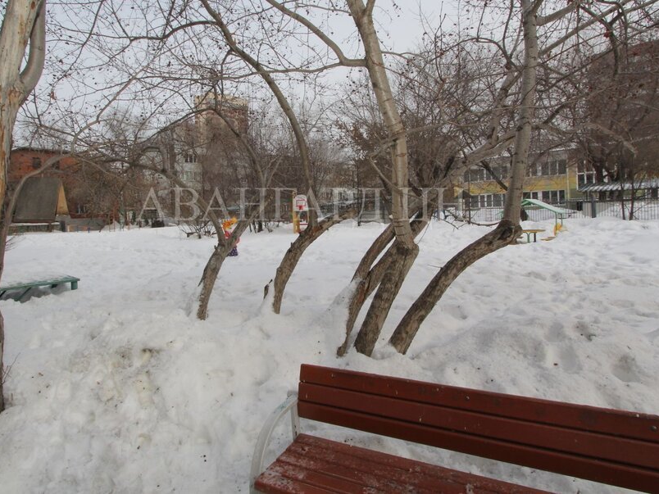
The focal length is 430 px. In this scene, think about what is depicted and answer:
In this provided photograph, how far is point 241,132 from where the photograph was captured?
19.3 ft

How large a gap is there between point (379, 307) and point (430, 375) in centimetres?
71

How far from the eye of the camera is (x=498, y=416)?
2.14 metres

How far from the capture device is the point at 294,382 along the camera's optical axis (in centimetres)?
356

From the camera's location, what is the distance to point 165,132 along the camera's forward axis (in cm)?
512

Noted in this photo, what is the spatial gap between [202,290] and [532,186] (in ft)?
52.4

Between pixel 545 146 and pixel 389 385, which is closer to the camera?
pixel 389 385

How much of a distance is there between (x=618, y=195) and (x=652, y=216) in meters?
9.35

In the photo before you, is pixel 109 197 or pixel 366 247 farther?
pixel 366 247

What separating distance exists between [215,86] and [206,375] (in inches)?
134

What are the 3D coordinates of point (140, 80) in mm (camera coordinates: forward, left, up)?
(4654, 2120, 1865)

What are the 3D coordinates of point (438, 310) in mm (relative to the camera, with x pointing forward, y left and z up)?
(5390, -1336, -787)

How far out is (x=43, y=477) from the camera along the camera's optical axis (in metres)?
2.60

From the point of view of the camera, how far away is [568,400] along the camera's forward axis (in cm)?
303

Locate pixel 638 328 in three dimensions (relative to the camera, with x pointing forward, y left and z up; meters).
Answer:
(4.39, -2.99, -0.80)

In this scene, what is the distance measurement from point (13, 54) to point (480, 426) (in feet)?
11.7

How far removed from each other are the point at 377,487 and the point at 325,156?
21549mm

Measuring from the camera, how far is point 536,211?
2687cm

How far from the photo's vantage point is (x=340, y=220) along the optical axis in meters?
4.58

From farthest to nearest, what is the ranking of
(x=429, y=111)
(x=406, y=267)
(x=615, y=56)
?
(x=429, y=111) → (x=615, y=56) → (x=406, y=267)

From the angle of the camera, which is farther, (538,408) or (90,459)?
(90,459)

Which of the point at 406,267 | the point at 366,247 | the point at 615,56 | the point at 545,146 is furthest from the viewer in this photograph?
the point at 366,247

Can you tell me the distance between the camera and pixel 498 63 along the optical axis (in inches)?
212
